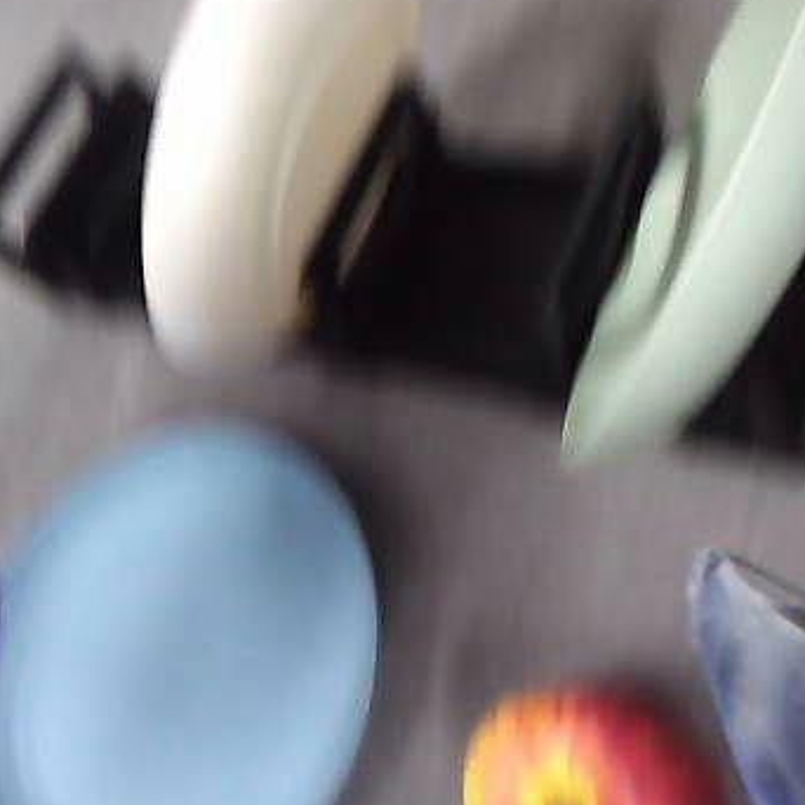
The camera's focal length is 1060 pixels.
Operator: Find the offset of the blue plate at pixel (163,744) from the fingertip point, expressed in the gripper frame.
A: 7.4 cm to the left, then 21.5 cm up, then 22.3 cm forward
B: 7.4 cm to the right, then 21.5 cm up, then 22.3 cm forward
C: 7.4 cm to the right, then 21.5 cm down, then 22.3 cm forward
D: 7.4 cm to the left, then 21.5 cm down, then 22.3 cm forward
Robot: D: 7.4 cm to the left, then 21.5 cm down, then 22.3 cm forward
